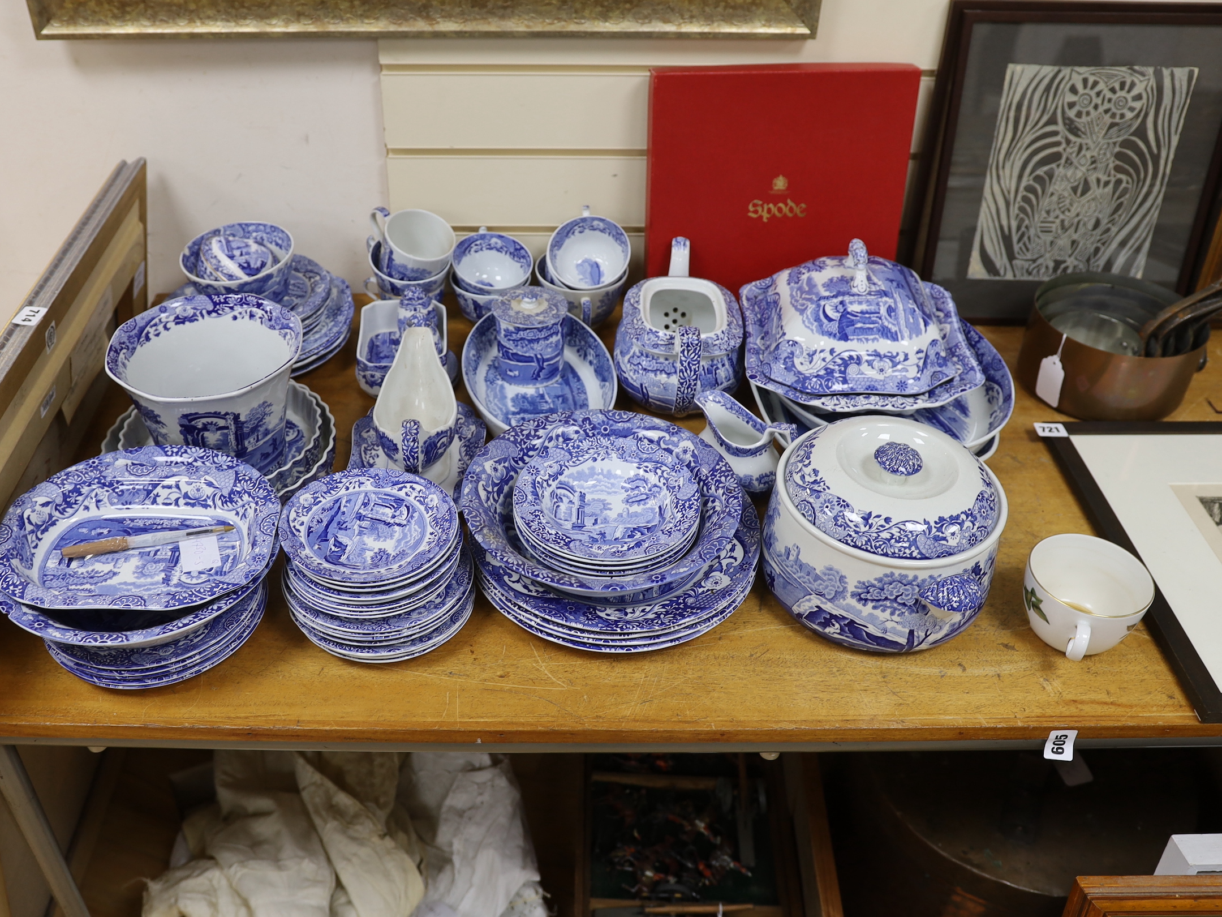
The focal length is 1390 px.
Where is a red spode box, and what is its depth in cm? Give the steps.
Pixel: (777, 162)
Opposite edges: (645, 198), (912, 127)
Apparent span = sqrt((912 - 645)^2 + (198 - 127)^2) = 276 px
True span: about 31.3 cm
Depth = focal length * true span / apparent span = 1390 * 31.3 / 276 = 157.6 cm
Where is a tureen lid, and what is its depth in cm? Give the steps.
Pixel: (891, 487)
Opposite edges: (789, 462), (998, 511)
Apparent span = sqrt((998 - 789)^2 + (511 - 462)^2) = 215 px
True span: about 18.9 cm
Depth = focal length * true span / apparent span = 1390 * 18.9 / 215 = 122.2 cm
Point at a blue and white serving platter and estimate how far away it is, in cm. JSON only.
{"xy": [133, 511], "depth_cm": 131.0}
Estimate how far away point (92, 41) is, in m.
1.536
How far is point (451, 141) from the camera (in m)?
1.601
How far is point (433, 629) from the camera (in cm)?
124.9
